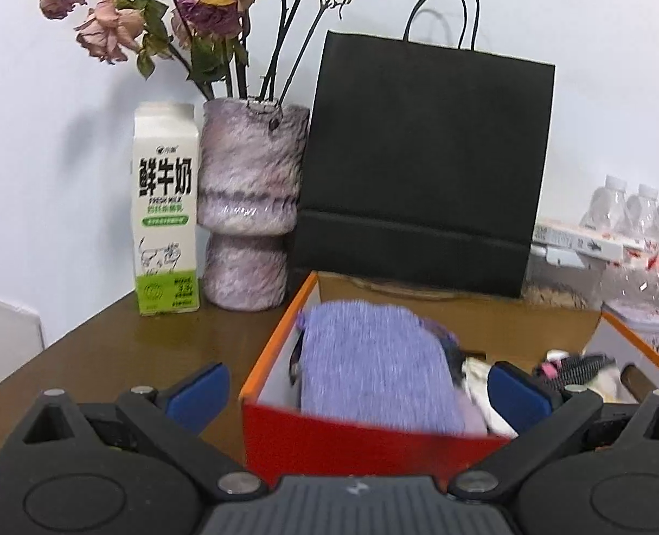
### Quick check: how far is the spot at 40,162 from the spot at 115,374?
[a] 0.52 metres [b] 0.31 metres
a

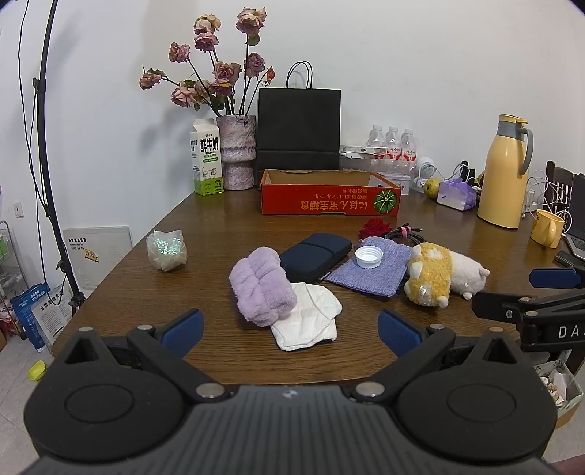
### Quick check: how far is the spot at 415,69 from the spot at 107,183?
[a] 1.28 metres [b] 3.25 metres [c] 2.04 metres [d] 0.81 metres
a

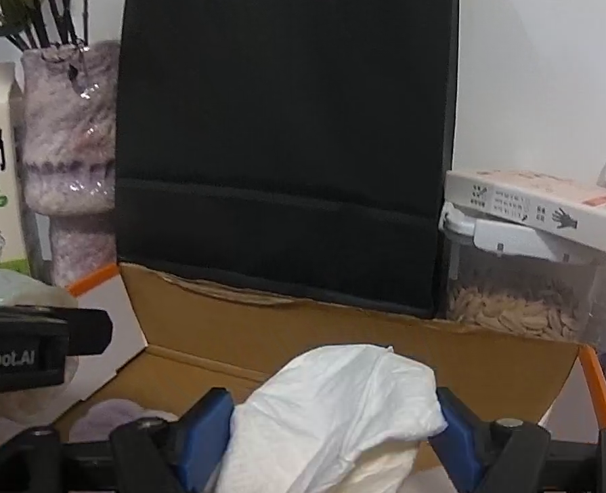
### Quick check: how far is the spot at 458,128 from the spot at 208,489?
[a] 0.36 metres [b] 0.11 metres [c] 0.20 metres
a

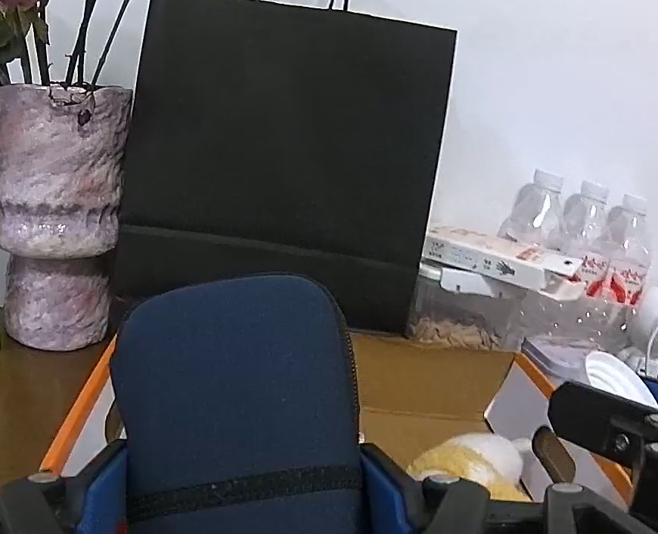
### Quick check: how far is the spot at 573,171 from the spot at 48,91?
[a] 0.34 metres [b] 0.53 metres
b

